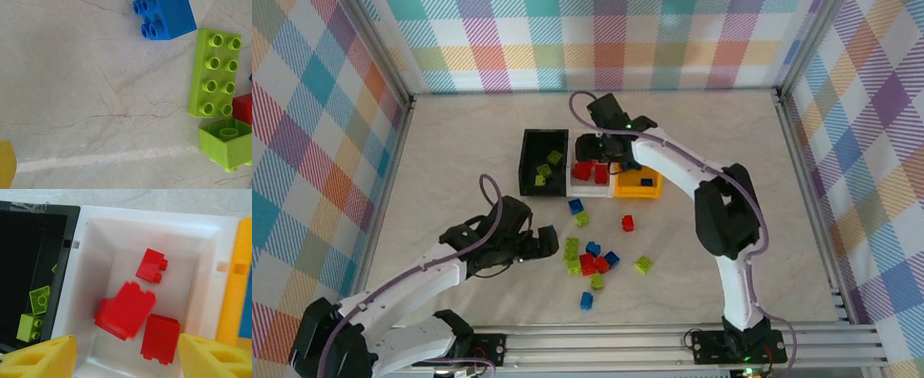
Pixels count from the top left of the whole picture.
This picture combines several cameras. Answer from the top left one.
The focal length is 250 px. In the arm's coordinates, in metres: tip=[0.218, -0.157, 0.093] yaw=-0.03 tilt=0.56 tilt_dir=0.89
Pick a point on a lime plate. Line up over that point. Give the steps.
Lime plate: pixel (214, 73)
Where the gripper would land: (97, 109)
Gap right in the image ≈ 0.081 m
Gap up in the image ≈ 0.021 m
Image right, in the arm's axes = (cos(yaw), sin(yaw)) = (cos(-0.03), sin(-0.03)) = (1.000, -0.030)
Image up, in the arm's axes = (-sin(yaw), cos(yaw)) = (0.030, 1.000)
Move = gap right * image right + gap up * image up = 0.081 * (1.000, -0.030) + 0.021 * (0.030, 1.000) = (0.082, 0.019) m
Goal = tip + move = (0.218, -0.157) + (0.082, 0.019) = (0.300, -0.138) m
Distance to move = sqrt(0.082^2 + 0.019^2) = 0.084 m
Lined up already (within 0.02 m)? 0.084 >= 0.02, so no
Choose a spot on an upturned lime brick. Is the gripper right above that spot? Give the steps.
Upturned lime brick: pixel (231, 141)
Where the gripper would land: (97, 109)
Gap right in the image ≈ 0.081 m
Gap up in the image ≈ -0.021 m
Image right, in the arm's axes = (cos(yaw), sin(yaw)) = (cos(-0.03), sin(-0.03)) = (1.000, -0.030)
Image up, in the arm's axes = (-sin(yaw), cos(yaw)) = (0.030, 1.000)
Move = gap right * image right + gap up * image up = 0.081 * (1.000, -0.030) + (-0.021) * (0.030, 1.000) = (0.080, -0.023) m
Goal = tip + move = (0.218, -0.157) + (0.080, -0.023) = (0.298, -0.180) m
Distance to move = sqrt(0.080^2 + (-0.023)^2) = 0.083 m
Lined up (within 0.02 m)? 0.083 >= 0.02, so no
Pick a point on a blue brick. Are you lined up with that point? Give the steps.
Blue brick: pixel (165, 8)
Where the gripper would land: (97, 109)
Gap right in the image ≈ 0.032 m
Gap up in the image ≈ 0.061 m
Image right, in the arm's axes = (cos(yaw), sin(yaw)) = (cos(-0.03), sin(-0.03)) = (1.000, -0.030)
Image up, in the arm's axes = (-sin(yaw), cos(yaw)) = (0.030, 1.000)
Move = gap right * image right + gap up * image up = 0.032 * (1.000, -0.030) + 0.061 * (0.030, 1.000) = (0.034, 0.060) m
Goal = tip + move = (0.218, -0.157) + (0.034, 0.060) = (0.252, -0.097) m
Distance to move = sqrt(0.034^2 + 0.060^2) = 0.069 m
Lined up (within 0.02 m)? 0.069 >= 0.02, so no
